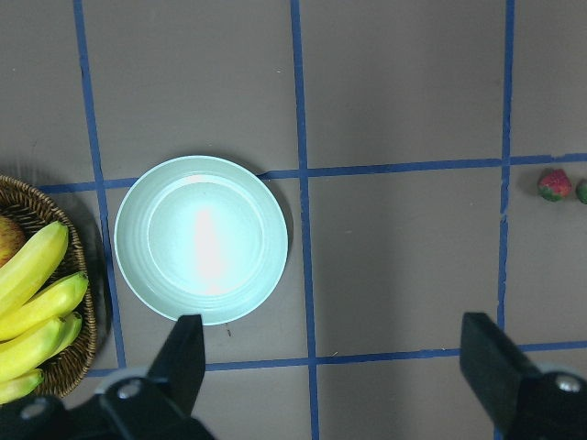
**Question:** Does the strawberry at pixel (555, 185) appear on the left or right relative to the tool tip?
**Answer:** Right

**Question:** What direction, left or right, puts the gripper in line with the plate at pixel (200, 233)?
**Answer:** Left

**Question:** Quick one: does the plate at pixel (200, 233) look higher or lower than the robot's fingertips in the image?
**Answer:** Higher

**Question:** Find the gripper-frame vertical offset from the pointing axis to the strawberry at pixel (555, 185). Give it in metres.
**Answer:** Up 0.008m

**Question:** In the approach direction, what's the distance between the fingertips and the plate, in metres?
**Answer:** 0.340m

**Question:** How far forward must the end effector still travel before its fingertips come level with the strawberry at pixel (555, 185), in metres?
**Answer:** 0.339m

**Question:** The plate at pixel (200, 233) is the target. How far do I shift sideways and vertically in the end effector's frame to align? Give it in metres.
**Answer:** Left 0.138m, then down 0.050m

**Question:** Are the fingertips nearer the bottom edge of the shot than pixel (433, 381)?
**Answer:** No

